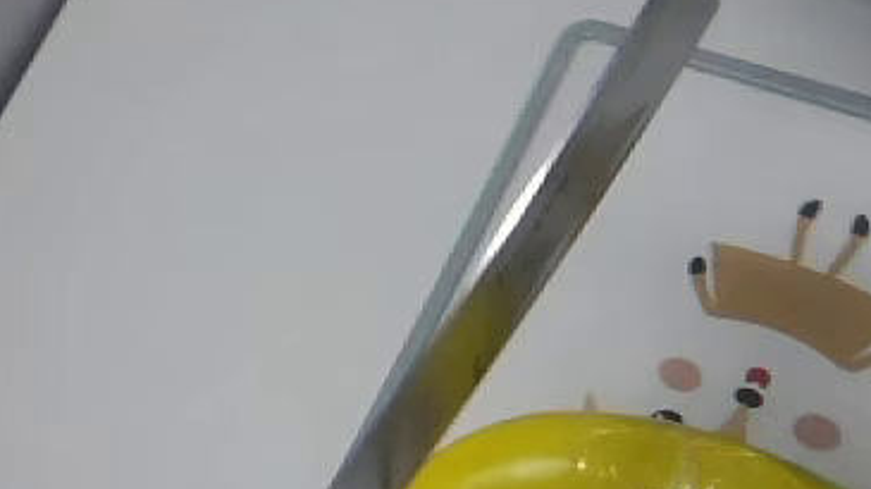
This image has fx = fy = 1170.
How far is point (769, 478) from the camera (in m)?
0.33
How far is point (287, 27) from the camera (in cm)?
45.9
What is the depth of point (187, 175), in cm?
45.9
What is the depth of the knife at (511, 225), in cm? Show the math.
True size ≈ 3.4 cm
Endpoints: (483, 207), (561, 257)
Apparent size = √((561 - 483)² + (257 - 207)²) = 93 px
Distance from the camera = focal length × true size / apparent size = 1170 × 3.4 / 93 = 42.8 cm
